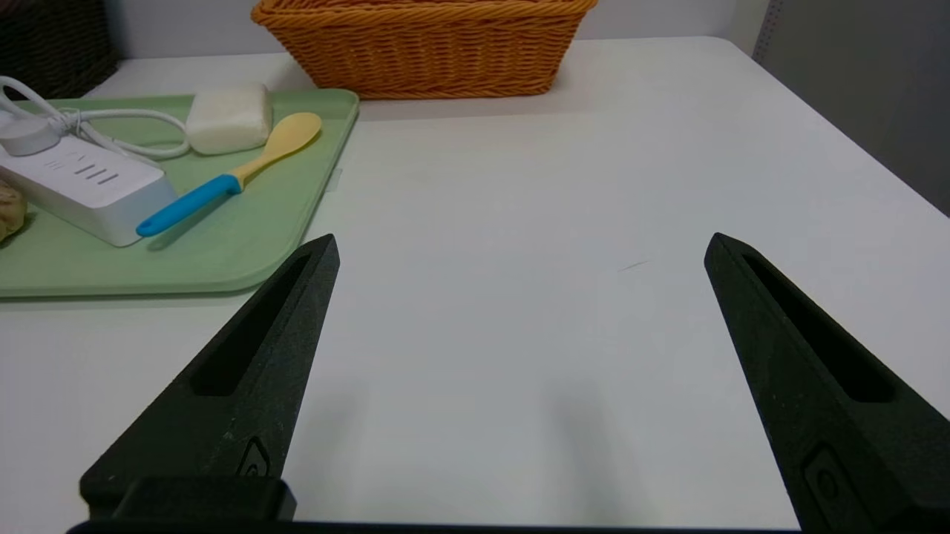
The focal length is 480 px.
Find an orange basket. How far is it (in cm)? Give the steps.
Position in the image: (390, 49)
Endpoints: (287, 49), (566, 49)
Size in pixels = 566 - 287 = 279 px
Actual size ≈ 24.1 cm
Depth = focal length * actual size / size in pixels = 480 * 24.1 / 279 = 41.5 cm
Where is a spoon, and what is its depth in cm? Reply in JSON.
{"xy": [298, 128], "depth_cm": 38.8}
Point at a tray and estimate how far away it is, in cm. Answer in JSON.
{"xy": [223, 251], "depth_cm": 29.3}
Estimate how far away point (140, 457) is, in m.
0.062
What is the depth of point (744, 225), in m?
0.297
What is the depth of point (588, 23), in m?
0.560
